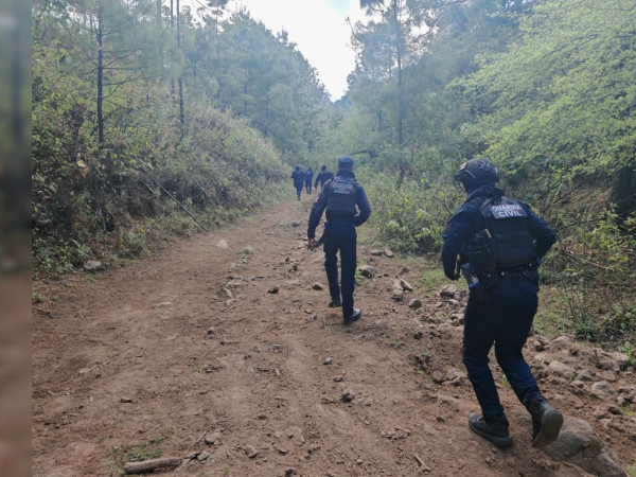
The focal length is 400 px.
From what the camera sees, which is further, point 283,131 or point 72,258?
point 283,131

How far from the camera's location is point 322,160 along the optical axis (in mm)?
39775

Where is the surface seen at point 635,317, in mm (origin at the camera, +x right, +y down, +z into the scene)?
(3875, 964, 4532)

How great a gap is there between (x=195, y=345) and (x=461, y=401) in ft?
9.83

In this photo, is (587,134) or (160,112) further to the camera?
(160,112)

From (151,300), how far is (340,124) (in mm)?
29809

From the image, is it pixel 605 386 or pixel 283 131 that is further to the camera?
pixel 283 131

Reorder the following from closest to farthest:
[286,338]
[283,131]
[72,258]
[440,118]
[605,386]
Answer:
[605,386]
[286,338]
[72,258]
[440,118]
[283,131]

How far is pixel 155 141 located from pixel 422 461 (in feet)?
41.5

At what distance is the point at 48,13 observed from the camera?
25.7 ft

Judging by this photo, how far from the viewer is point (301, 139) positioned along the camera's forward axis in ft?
117

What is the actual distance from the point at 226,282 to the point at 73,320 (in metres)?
2.33

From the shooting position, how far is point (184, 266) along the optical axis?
8.40m

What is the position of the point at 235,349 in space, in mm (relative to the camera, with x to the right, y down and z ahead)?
(-923, 1263, 4611)

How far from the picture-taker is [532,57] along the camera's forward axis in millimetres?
6114

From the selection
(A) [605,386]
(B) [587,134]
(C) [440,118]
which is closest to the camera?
(A) [605,386]

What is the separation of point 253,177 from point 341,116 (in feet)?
82.8

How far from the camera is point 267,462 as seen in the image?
2.78 m

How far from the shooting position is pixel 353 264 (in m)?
5.43

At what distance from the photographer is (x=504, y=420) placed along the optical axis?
295 centimetres

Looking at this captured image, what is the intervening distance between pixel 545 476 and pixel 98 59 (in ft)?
36.1

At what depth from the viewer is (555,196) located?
7521 mm

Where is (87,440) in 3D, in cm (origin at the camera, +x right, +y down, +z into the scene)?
(-169, 149, 308)
